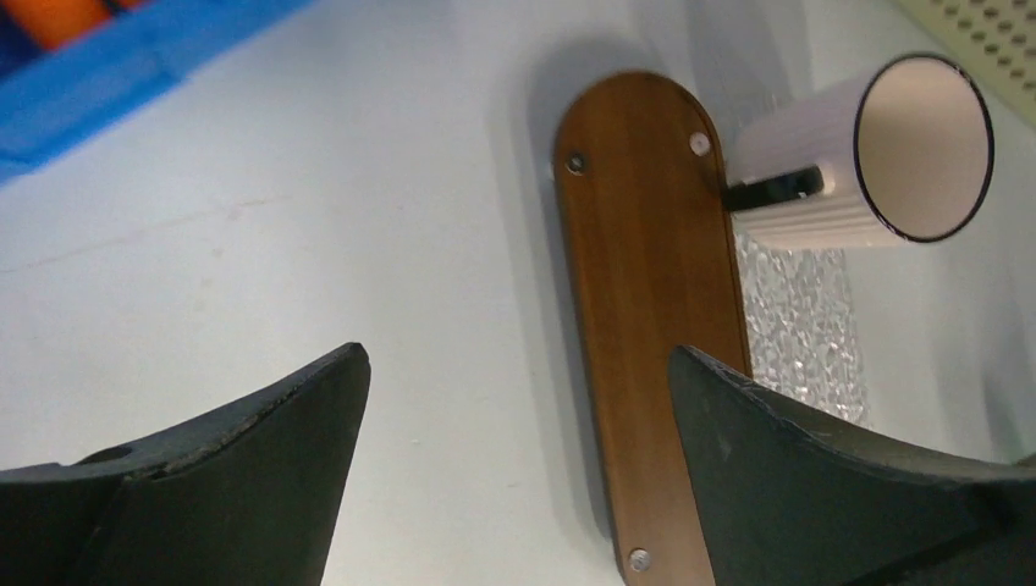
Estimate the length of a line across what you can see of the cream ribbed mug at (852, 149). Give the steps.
Actual size ≈ 8.2 cm
Endpoints: (826, 89), (894, 244)
Apparent size = √((894 - 826)² + (244 - 89)²) = 169 px
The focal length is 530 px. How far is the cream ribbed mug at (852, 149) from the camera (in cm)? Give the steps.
Distance = focal length × actual size / apparent size = 530 × 8.2 / 169 = 25.7 cm
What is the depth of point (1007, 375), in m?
0.41
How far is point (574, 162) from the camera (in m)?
0.27
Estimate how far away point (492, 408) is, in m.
0.29
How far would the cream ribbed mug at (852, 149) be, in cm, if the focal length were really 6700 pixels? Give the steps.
Distance = focal length × actual size / apparent size = 6700 × 8.2 / 169 = 325.1 cm
